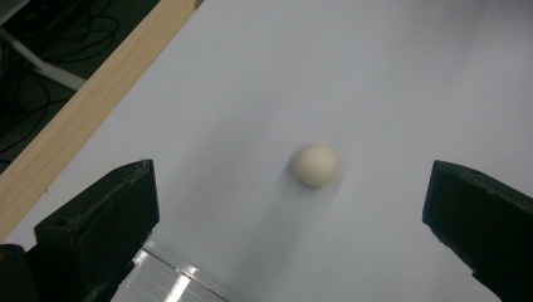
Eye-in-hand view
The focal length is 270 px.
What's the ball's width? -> Maybe 0.038 meters.
